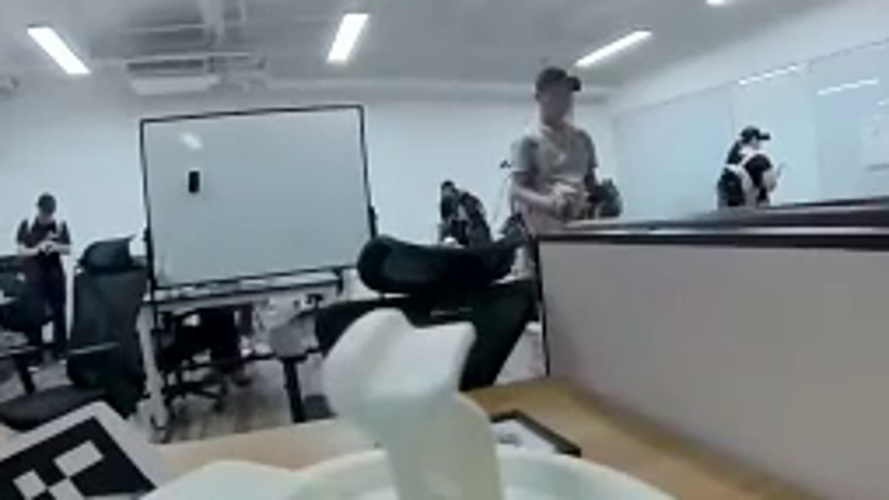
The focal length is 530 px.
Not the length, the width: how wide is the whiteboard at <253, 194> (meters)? 1.19
